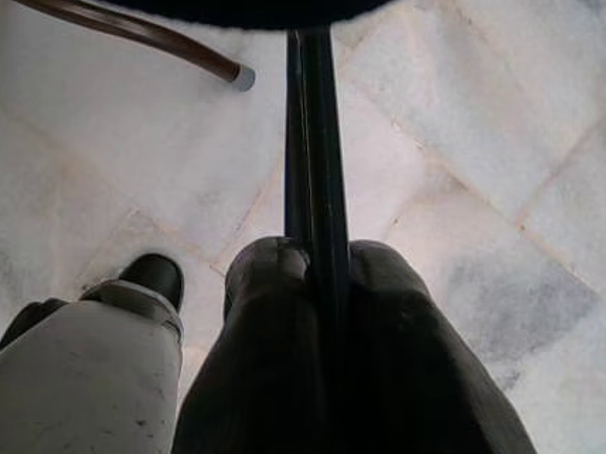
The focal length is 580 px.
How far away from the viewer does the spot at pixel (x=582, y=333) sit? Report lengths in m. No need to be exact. 0.70m.
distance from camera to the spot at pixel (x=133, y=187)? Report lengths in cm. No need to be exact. 59cm.
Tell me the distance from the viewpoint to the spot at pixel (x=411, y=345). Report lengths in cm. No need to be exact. 7cm.
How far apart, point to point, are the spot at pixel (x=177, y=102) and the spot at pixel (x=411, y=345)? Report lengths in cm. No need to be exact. 57cm.
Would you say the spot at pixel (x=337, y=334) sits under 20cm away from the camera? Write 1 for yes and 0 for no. 1
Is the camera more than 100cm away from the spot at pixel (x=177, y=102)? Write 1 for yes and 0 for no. 0
